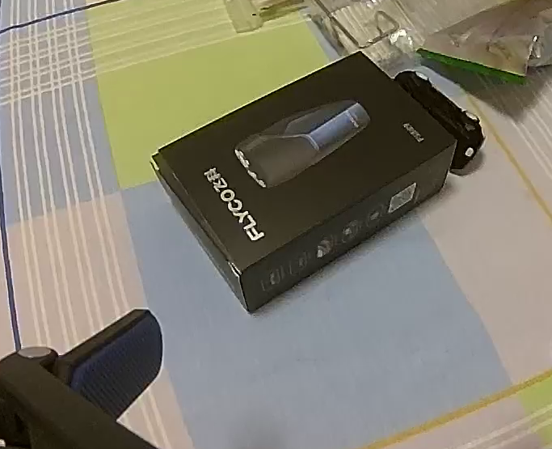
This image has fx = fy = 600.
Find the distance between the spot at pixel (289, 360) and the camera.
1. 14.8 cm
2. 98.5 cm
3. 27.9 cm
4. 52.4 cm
3
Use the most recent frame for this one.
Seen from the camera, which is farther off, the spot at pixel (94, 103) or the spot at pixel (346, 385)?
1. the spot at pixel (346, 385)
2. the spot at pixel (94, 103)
2
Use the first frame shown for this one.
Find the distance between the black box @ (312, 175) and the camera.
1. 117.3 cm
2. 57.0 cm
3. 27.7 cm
3
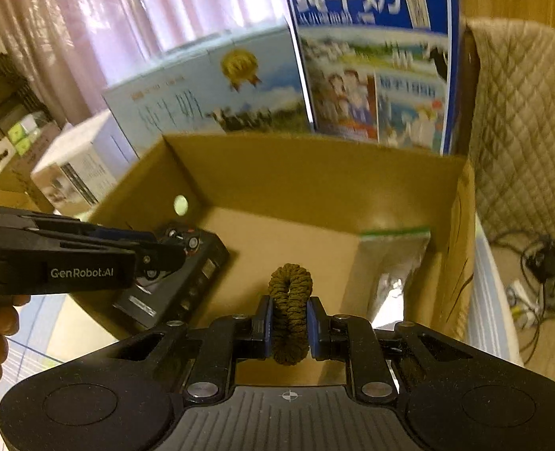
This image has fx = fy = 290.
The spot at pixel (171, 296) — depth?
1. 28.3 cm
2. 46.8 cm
1
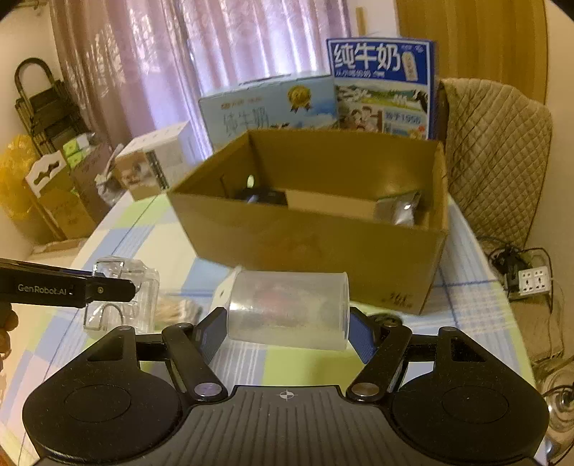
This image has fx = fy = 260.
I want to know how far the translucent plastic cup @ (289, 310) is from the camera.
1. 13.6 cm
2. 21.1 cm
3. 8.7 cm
1
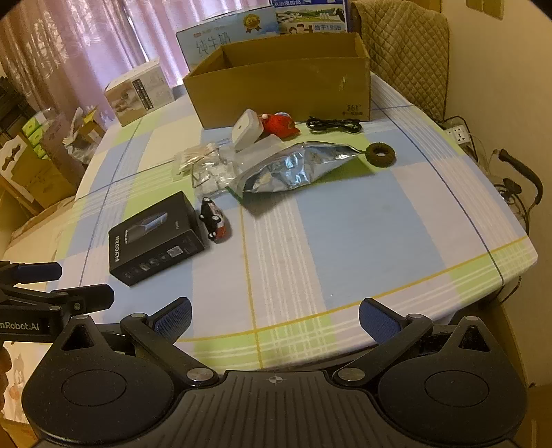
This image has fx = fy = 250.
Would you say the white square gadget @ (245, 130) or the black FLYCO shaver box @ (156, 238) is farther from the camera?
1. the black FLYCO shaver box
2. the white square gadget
2
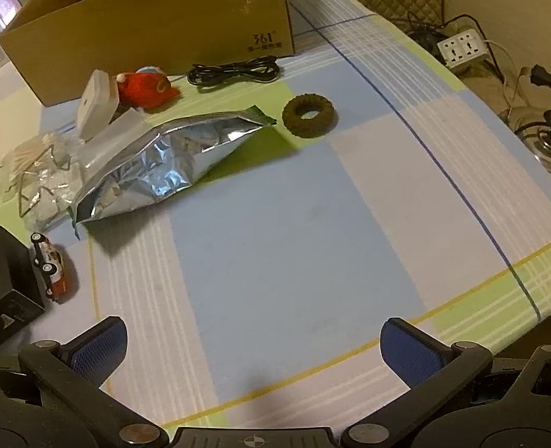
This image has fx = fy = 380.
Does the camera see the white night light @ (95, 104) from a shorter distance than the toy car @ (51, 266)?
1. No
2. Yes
1
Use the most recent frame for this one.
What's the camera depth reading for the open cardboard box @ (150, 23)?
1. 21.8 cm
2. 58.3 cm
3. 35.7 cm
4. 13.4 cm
3
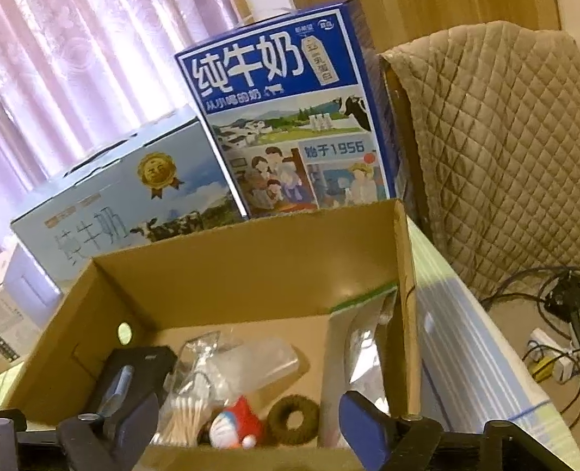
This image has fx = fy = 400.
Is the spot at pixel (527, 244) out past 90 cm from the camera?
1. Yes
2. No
2
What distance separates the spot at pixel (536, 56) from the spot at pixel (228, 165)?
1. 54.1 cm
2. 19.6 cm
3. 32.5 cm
1
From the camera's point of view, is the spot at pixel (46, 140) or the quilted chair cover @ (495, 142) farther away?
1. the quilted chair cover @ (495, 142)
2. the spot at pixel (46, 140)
2
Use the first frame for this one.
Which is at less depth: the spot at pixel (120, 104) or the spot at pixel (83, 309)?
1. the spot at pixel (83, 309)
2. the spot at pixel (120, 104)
1
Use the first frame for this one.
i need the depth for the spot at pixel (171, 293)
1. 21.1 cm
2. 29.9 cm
2
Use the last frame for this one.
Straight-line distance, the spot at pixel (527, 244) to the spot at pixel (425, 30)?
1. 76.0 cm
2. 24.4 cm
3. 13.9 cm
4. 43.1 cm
4
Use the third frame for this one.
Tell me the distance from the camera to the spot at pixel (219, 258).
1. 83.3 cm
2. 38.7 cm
2
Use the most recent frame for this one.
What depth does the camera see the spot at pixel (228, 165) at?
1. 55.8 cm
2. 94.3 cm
1
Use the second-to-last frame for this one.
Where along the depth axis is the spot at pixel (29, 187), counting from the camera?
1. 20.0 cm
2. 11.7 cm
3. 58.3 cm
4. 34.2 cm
4
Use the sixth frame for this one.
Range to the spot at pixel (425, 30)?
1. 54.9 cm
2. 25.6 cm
1
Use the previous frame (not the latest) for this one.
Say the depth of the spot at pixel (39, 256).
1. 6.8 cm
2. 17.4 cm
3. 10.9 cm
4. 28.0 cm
4
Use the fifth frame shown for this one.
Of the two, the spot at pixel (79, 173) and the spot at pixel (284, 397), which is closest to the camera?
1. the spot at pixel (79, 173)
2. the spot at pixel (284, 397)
2
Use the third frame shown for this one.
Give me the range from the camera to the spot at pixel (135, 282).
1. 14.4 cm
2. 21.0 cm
2
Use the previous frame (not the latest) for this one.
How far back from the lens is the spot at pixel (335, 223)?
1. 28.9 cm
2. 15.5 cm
1
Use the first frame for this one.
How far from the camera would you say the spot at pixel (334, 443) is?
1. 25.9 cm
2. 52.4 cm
1
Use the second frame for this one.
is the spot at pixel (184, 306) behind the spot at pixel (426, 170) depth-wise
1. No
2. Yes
2
